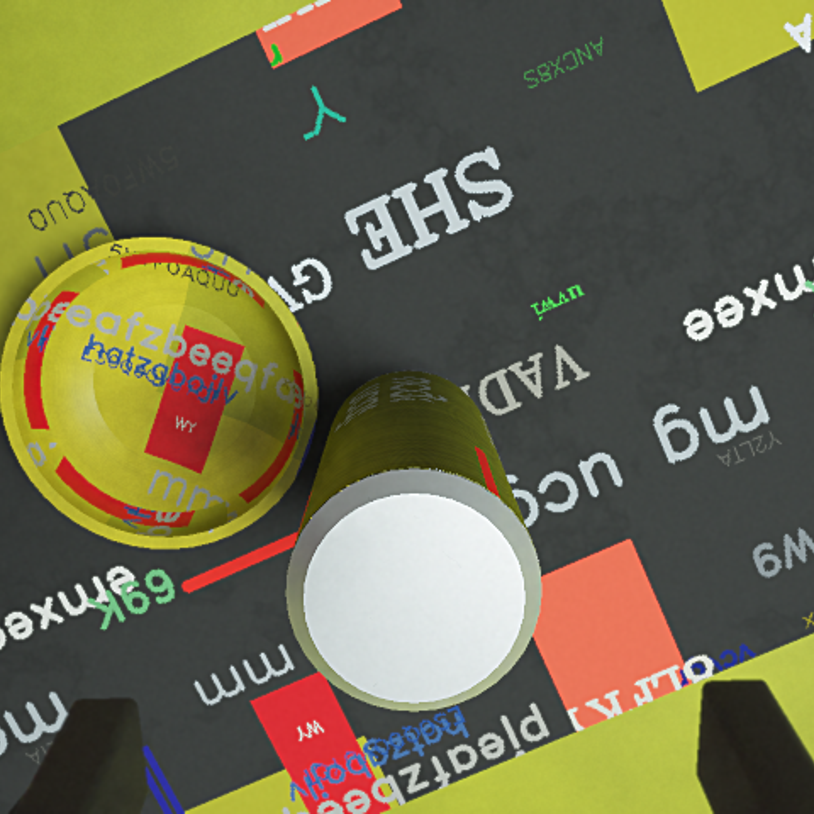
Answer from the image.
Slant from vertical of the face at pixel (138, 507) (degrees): 40
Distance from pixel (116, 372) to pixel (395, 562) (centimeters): 16
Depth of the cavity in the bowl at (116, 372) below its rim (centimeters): 2
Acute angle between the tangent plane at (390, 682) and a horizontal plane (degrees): 0
